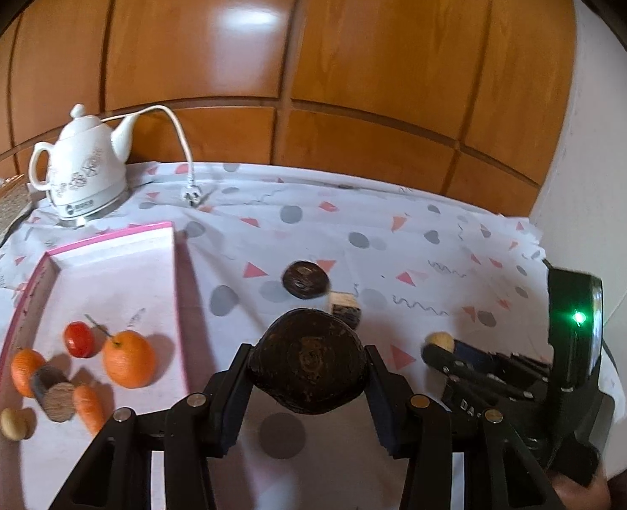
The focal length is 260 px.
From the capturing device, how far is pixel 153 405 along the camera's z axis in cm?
12.8

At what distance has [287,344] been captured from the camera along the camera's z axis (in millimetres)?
103

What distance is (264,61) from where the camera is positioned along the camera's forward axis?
0.36 meters

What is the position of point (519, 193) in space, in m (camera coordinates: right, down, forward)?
(0.589, -0.195, 0.556)

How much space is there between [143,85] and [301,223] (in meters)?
0.42

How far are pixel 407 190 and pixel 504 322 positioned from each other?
0.33 m

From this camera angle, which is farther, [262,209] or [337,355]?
[262,209]

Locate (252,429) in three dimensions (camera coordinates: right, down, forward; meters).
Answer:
(-0.039, 0.110, 0.134)

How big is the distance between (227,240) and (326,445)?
0.808 ft

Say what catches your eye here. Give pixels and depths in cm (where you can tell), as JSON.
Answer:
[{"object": "red tomato", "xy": [79, 340]}, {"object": "patterned tablecloth", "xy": [394, 249], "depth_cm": 36.2}, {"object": "large dark brown fruit", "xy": [307, 363], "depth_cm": 9.7}, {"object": "pink tray", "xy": [156, 289], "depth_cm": 21.3}, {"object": "carrot", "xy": [90, 409]}, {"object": "white kettle", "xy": [81, 175]}]

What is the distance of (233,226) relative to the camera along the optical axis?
0.32 metres

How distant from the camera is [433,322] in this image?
0.25 meters

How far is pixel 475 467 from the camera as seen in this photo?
1.82 inches

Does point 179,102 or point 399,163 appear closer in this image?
point 179,102

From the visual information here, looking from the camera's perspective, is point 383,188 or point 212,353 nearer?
point 212,353

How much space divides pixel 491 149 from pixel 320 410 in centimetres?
66.9

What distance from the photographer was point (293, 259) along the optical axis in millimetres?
299

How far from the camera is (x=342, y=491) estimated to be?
10.8 centimetres
